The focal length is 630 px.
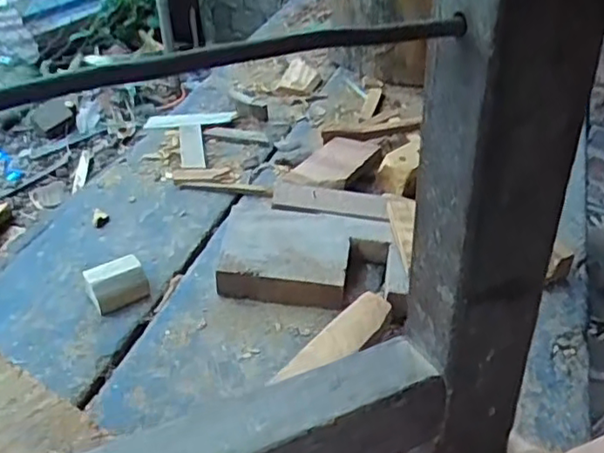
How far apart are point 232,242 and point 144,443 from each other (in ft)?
1.831

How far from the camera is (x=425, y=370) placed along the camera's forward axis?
18.3 centimetres

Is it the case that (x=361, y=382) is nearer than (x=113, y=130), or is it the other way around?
(x=361, y=382)

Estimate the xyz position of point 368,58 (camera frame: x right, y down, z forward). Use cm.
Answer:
(12.1, -30.8, 115.6)

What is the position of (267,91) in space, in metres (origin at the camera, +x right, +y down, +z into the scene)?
(-0.063, -0.246, 1.147)

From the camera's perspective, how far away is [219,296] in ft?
2.282

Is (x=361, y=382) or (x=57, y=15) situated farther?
(x=57, y=15)

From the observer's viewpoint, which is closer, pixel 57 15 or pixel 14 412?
pixel 14 412

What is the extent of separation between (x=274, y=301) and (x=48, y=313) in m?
0.240

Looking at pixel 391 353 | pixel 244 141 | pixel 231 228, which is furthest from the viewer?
pixel 244 141

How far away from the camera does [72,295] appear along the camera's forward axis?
693 mm

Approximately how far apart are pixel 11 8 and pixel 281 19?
1053 mm

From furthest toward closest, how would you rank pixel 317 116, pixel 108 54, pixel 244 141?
pixel 108 54
pixel 317 116
pixel 244 141

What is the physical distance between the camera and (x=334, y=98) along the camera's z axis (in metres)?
1.114

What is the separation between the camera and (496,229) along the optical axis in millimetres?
156

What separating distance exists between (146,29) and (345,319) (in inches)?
77.95

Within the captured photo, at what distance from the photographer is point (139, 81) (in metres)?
2.095

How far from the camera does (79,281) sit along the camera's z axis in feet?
2.302

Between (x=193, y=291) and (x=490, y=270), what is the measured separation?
1.876 feet

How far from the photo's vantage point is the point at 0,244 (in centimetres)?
160.4

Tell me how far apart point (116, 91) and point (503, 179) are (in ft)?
6.901

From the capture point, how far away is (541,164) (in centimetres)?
15.0

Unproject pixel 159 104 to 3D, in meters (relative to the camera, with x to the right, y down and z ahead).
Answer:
(-0.489, -0.418, 2.170)
